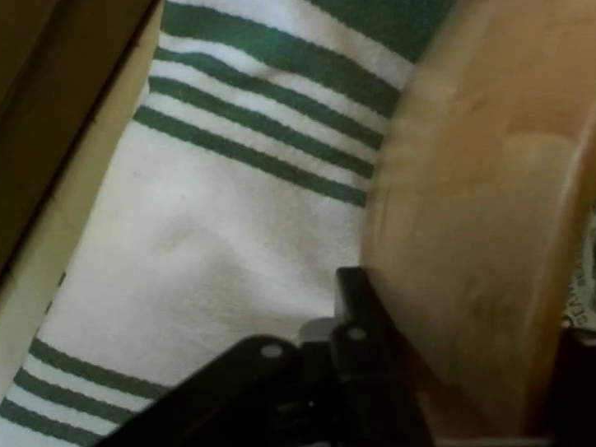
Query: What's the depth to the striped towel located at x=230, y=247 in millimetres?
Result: 209mm.
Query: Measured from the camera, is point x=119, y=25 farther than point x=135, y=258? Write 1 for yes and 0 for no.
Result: 1
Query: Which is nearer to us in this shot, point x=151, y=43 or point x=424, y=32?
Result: Point x=424, y=32.
